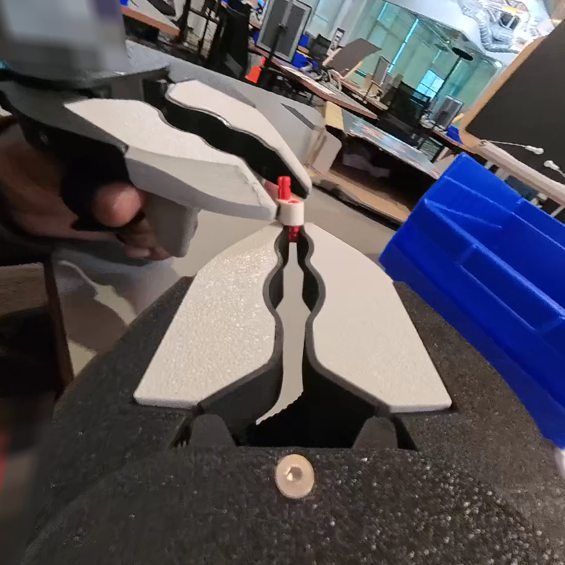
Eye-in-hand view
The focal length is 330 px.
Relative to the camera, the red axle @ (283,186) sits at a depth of 12.3 centimeters.
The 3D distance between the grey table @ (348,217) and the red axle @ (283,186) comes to 36.0 centimeters.
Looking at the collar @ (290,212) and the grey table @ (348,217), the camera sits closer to the collar.
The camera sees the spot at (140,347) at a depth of 7.7 centimeters.
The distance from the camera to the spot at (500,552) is 4.6 centimeters.
